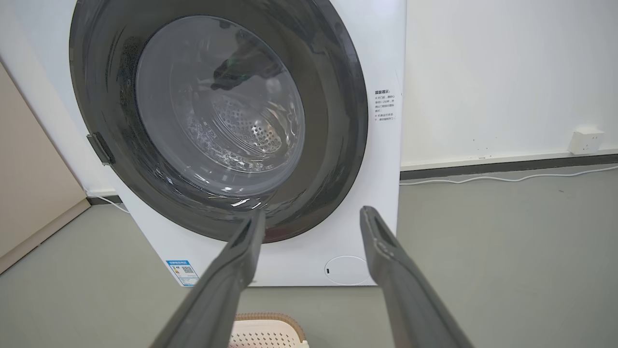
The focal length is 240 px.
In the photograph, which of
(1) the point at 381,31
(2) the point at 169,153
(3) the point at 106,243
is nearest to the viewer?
(1) the point at 381,31

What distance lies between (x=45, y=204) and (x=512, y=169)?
2008 mm

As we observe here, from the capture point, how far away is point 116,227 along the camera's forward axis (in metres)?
1.032

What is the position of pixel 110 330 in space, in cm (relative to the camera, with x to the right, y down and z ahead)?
(-53.6, 42.0, 60.8)

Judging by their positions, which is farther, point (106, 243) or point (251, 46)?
point (106, 243)

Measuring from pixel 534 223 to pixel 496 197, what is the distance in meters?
0.130

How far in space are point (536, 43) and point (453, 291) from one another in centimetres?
75.6

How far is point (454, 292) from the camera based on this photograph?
53.7 centimetres

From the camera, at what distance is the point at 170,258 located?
59.6cm

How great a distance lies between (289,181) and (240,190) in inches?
4.24

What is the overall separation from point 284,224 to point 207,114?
24.1 cm

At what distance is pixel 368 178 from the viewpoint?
409 mm

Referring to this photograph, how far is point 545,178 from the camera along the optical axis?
78.4cm

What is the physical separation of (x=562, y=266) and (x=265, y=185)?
716mm

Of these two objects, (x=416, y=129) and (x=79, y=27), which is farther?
(x=416, y=129)

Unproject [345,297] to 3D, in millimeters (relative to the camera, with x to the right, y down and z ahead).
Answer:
(91, 301, 573)

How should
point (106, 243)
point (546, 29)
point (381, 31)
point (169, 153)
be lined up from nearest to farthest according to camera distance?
point (381, 31) < point (169, 153) < point (546, 29) < point (106, 243)

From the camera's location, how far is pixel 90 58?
333 mm

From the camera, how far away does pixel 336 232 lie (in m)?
0.485

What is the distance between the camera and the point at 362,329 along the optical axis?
0.506 meters

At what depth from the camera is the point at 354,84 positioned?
0.965ft

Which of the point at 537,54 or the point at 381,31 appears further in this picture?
the point at 537,54

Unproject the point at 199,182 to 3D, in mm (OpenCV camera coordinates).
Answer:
(-212, 16, 456)
